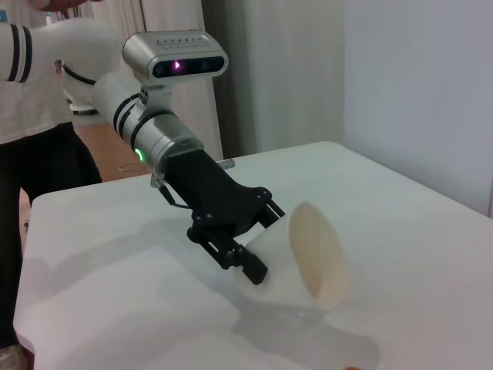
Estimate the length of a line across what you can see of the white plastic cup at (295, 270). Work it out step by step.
True size ≈ 9.2 cm
Edge pixels: (266, 230), (325, 310)
Apparent size = √((325 - 266)² + (310 - 230)²) = 99 px
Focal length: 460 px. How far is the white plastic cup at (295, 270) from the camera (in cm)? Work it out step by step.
Depth = focal length × true size / apparent size = 460 × 9.2 / 99 = 42.7 cm
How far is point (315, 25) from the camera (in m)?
1.133
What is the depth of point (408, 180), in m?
0.820
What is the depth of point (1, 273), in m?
1.264
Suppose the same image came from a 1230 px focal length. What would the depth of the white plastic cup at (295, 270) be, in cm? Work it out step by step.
Depth = focal length × true size / apparent size = 1230 × 9.2 / 99 = 114.3 cm
